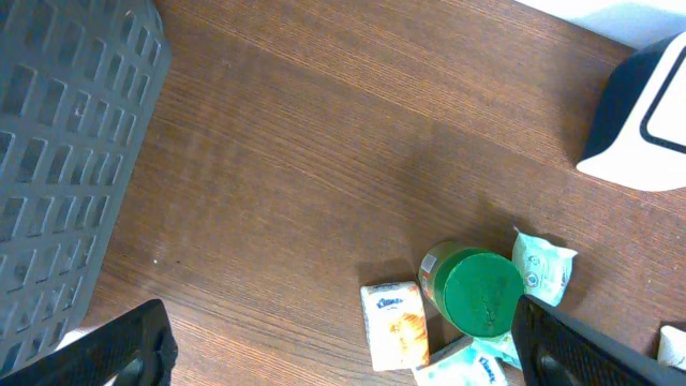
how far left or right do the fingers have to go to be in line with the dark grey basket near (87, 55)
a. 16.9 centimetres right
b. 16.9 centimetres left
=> b
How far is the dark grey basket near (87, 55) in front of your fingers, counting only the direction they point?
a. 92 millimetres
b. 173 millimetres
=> b
